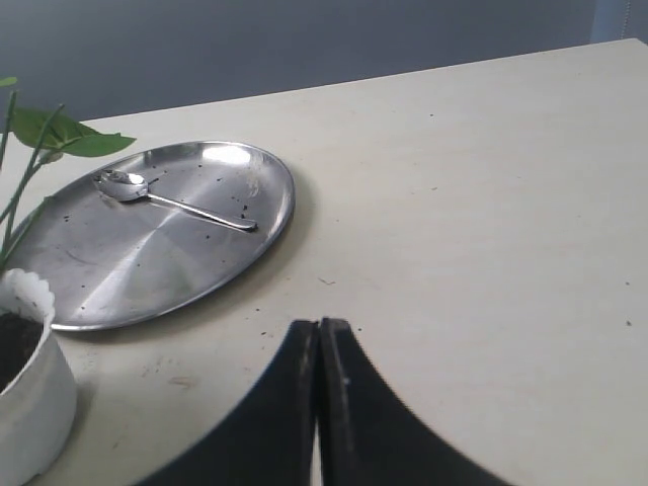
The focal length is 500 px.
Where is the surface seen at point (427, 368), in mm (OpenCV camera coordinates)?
(63, 88, 299)

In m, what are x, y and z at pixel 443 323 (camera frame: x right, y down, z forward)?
(0.078, 0.066, 0.323)

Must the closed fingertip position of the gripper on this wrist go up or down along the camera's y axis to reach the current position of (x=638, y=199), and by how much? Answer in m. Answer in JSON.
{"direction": "up", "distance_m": 0.048}

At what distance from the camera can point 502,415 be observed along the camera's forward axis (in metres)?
0.269

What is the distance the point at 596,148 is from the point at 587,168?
3.4 centimetres

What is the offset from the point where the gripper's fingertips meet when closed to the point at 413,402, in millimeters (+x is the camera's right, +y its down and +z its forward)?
(52, 70, 162)

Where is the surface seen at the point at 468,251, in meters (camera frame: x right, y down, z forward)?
(0.108, 0.023, 0.370)

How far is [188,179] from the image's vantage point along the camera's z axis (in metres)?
0.505

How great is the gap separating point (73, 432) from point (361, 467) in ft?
0.990

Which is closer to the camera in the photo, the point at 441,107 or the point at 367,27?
the point at 441,107

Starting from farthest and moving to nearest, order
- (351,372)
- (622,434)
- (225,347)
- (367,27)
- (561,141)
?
1. (367,27)
2. (561,141)
3. (225,347)
4. (622,434)
5. (351,372)

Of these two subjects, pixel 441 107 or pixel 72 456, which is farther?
pixel 441 107

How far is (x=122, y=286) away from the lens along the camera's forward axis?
398 millimetres

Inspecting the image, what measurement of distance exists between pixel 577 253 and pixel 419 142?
0.653ft

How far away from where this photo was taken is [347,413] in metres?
0.077

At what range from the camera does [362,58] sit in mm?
895

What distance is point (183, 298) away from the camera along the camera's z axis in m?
0.371

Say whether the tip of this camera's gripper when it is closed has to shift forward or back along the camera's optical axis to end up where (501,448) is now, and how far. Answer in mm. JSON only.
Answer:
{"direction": "forward", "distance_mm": 136}

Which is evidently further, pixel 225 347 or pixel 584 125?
pixel 584 125

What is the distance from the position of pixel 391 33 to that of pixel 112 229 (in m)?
0.610

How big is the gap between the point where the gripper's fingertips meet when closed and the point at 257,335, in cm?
22.8

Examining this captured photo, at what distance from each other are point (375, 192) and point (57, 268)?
0.919 feet

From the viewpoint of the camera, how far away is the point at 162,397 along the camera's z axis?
312 millimetres

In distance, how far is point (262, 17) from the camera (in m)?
0.855

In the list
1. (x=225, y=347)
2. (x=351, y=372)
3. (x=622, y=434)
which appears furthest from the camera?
(x=225, y=347)

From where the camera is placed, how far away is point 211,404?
303 millimetres

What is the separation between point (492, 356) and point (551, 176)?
0.197 m
